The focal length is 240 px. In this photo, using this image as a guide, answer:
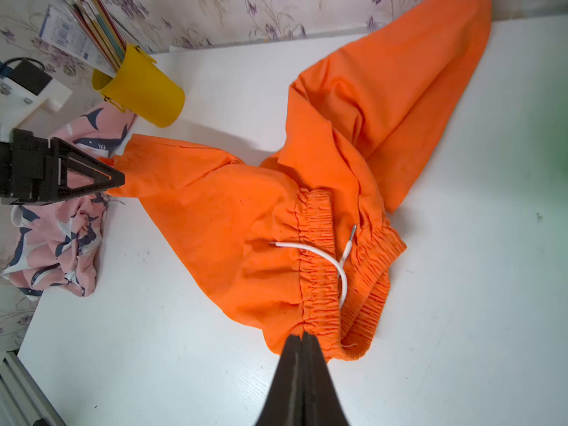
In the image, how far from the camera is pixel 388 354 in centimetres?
24.5

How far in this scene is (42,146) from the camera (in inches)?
10.43

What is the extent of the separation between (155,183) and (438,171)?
1.264ft

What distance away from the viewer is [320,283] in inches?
9.52

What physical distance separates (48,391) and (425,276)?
0.678 metres

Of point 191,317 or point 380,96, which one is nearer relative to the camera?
point 380,96

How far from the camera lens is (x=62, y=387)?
0.453 m

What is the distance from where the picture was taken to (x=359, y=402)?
0.813 feet

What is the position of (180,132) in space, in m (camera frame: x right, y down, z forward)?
(-0.201, -0.148, 0.478)

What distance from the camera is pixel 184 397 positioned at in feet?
1.110

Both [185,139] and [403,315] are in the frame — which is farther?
[185,139]

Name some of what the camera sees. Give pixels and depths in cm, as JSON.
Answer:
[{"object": "pink whale-print shorts", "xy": [60, 239], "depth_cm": 48.2}, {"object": "yellow cup", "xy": [142, 88], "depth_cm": 44.5}, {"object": "elastic waistband", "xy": [317, 266], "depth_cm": 24.8}]

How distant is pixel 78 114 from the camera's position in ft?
1.967

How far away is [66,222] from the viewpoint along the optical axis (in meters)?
0.472

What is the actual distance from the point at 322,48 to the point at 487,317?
0.399m

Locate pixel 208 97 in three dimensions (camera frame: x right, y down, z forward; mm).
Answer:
(-144, -208, 467)

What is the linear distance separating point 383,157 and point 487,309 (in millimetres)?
181

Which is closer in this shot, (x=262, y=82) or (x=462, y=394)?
(x=462, y=394)
